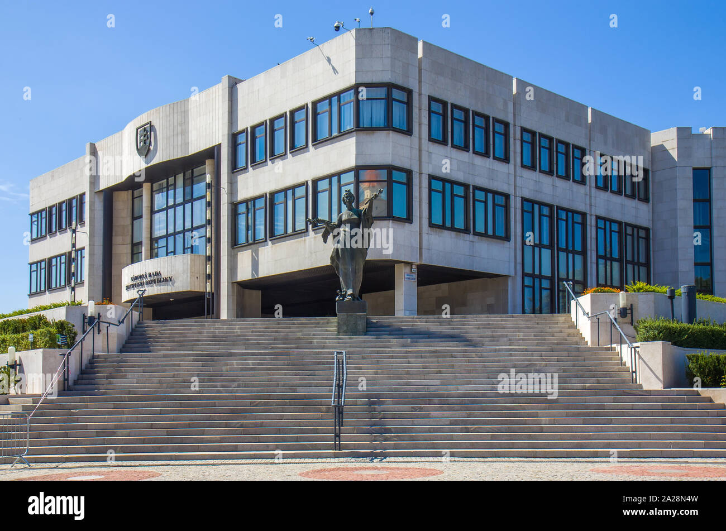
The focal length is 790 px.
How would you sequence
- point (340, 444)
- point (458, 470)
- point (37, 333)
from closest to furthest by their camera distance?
1. point (458, 470)
2. point (340, 444)
3. point (37, 333)

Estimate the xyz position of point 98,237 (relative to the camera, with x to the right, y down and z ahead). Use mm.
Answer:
(-15240, -1606, 45188)

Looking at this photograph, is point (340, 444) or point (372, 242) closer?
point (340, 444)

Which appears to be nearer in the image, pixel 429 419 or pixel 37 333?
pixel 429 419

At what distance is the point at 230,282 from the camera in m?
35.4

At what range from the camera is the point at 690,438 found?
15234 millimetres

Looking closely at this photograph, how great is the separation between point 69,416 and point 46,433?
102 cm

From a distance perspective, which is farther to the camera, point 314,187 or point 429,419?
point 314,187

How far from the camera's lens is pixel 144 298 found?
39750mm

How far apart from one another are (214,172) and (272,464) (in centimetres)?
2566

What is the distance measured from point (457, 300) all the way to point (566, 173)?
822cm

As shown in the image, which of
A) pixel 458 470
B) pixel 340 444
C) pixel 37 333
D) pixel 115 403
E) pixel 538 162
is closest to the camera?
pixel 458 470

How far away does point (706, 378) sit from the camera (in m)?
18.3

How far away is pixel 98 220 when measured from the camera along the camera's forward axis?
45438 mm

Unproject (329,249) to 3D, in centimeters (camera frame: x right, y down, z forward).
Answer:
(-133, -64, 3094)

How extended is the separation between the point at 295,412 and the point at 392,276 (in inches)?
695

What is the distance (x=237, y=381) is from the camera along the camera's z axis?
62.6ft

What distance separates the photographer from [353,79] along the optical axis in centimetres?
3044

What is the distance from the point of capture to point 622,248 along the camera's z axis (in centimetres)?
4031

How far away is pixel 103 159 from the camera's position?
149 feet

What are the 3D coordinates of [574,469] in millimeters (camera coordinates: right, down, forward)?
(3354, 3244, 12469)

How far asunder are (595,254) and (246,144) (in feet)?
58.2

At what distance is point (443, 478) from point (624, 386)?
27.9 ft
